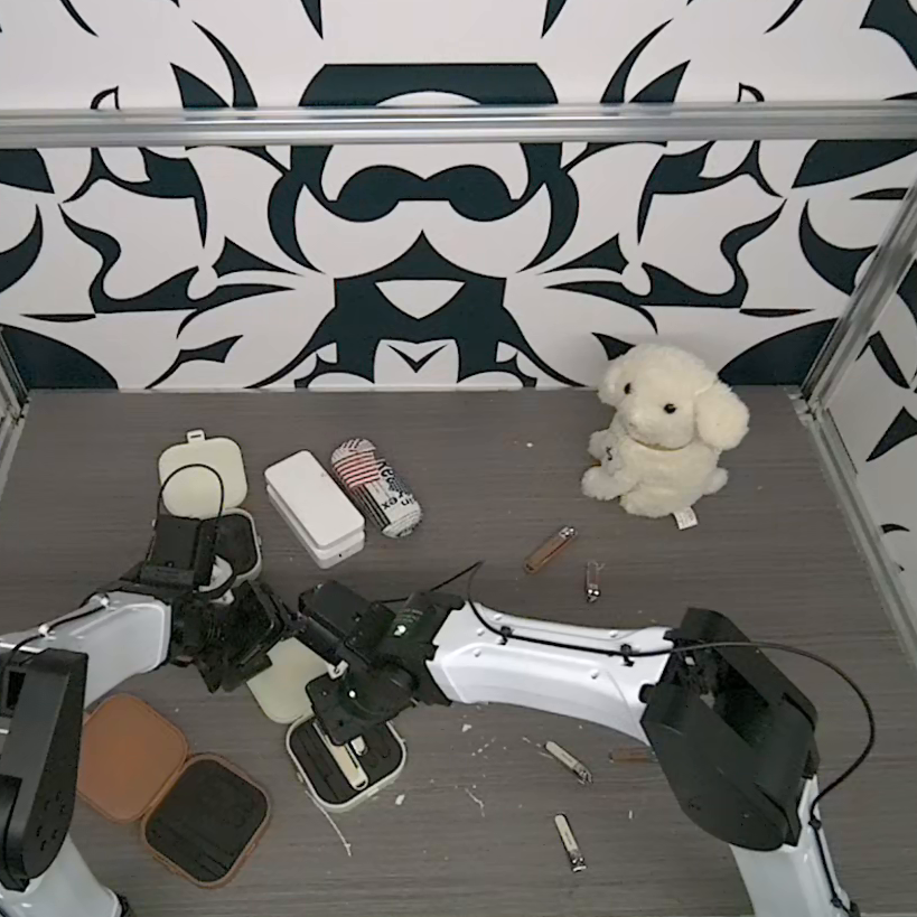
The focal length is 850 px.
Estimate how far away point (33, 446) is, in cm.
118.9
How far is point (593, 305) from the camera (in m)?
1.155
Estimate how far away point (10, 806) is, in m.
0.469
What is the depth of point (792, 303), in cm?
116.1
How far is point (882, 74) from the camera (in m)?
0.924
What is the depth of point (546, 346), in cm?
121.4
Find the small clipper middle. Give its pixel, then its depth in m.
(581, 772), 0.878 m
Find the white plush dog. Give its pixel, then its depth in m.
(671, 422), 0.961 m
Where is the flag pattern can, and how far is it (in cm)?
(358, 464), 109.8 cm
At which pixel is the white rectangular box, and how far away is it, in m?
(298, 484), 1.067 m
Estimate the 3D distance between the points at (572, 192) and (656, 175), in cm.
10.0
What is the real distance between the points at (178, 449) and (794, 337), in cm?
87.4
